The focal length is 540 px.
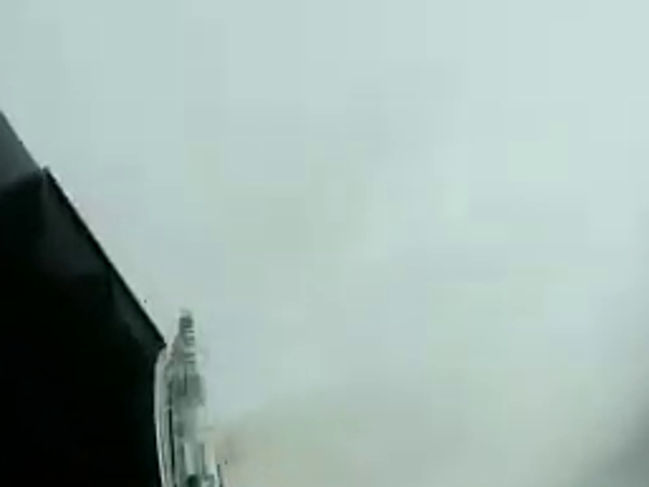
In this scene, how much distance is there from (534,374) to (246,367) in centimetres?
74.0

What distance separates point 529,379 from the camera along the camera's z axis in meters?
1.22

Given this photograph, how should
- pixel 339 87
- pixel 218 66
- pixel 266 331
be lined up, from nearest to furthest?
pixel 218 66 → pixel 339 87 → pixel 266 331

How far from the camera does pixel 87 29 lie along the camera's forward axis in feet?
1.50

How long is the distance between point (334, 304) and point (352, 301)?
30 millimetres

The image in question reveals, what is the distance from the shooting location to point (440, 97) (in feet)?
2.14

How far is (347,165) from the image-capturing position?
669mm

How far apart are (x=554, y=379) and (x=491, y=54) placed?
0.93m

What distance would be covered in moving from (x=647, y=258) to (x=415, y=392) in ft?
2.07

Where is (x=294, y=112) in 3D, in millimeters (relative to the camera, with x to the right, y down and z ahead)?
(-30, -149, 601)

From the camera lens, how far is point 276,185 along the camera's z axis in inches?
25.71

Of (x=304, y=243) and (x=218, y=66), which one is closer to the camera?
(x=218, y=66)

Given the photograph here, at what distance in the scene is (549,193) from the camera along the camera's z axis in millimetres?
831

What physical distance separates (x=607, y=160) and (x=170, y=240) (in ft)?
2.39

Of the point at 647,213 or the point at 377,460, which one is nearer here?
the point at 647,213

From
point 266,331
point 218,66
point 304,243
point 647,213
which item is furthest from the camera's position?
point 647,213

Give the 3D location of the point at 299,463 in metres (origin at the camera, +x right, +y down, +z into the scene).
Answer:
(-0.042, 0.475, 1.105)

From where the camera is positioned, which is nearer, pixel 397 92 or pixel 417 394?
pixel 397 92

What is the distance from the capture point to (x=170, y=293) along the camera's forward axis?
70.5 centimetres

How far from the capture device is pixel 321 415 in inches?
39.57

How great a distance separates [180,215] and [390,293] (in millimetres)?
370

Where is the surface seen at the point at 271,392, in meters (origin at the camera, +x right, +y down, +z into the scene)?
(-0.089, 0.259, 0.913)

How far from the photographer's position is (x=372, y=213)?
0.73m
